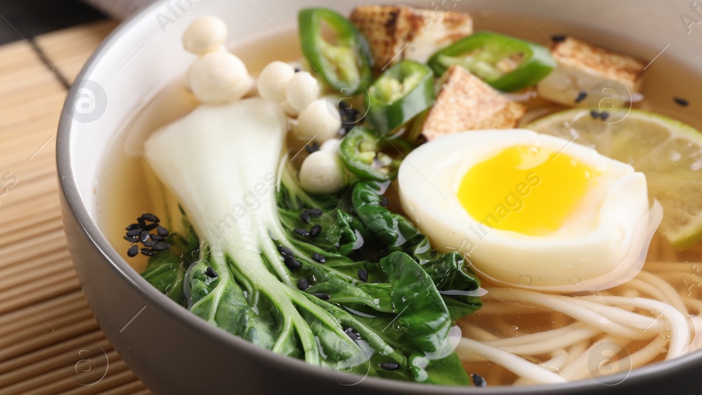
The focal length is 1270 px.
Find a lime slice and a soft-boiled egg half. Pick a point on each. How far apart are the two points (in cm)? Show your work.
Lime slice: at (660, 161), depth ≈ 28.9 cm
Soft-boiled egg half: at (530, 208), depth ≈ 27.5 cm
Gap in the image plane ≈ 3.5 cm
Depth gap = 28.9 - 27.5 = 1.4 cm
Straight-line distance = √(gap in the image plane² + depth gap²) = √(3.5² + 1.4²) = 3.8 cm
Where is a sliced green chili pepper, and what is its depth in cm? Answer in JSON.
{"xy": [497, 59], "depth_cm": 30.9}
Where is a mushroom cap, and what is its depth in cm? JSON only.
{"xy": [218, 77], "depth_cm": 28.6}
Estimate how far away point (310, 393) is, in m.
0.208
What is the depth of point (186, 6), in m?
0.286
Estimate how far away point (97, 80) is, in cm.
26.2
